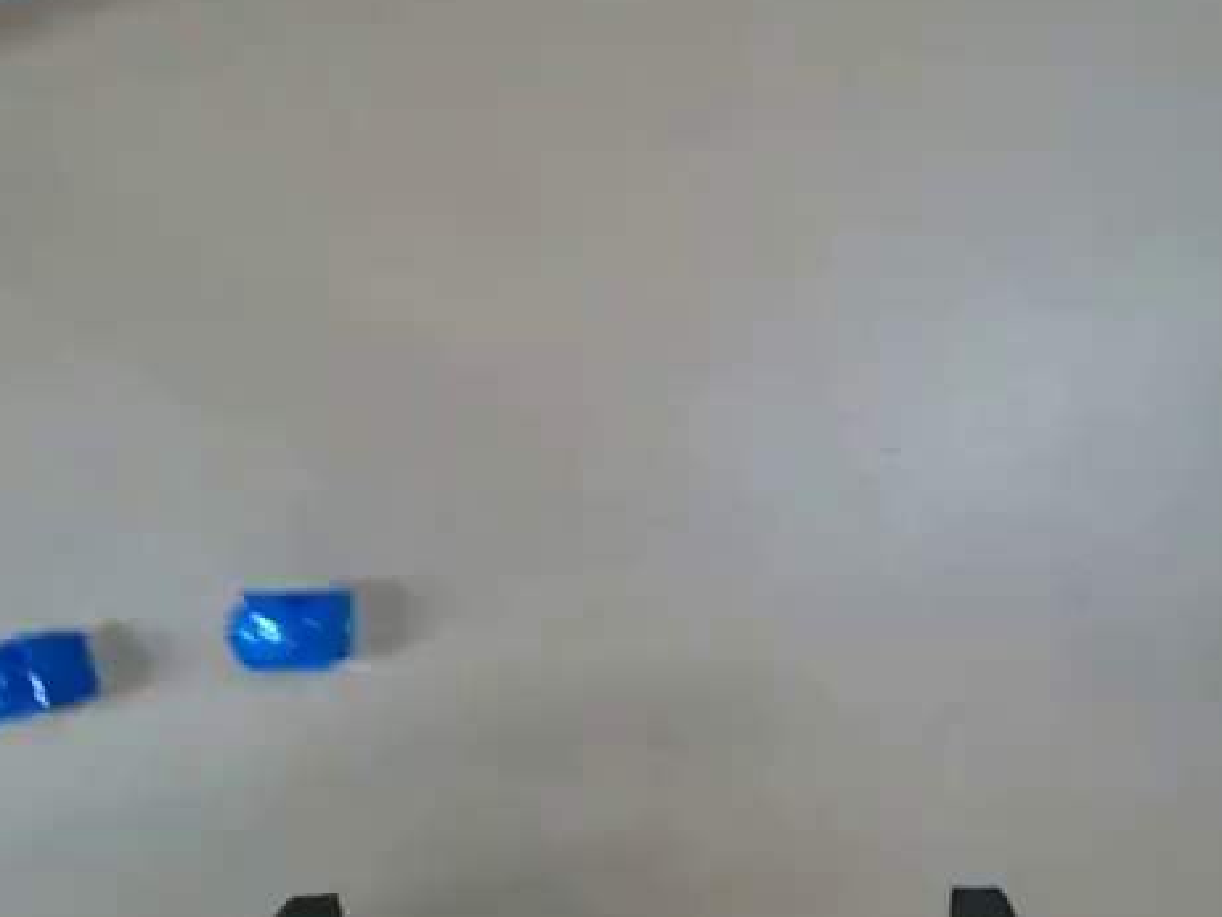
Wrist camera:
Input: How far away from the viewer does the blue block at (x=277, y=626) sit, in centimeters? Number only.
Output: 39.5
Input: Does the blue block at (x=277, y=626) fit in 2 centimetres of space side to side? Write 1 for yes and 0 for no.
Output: 0
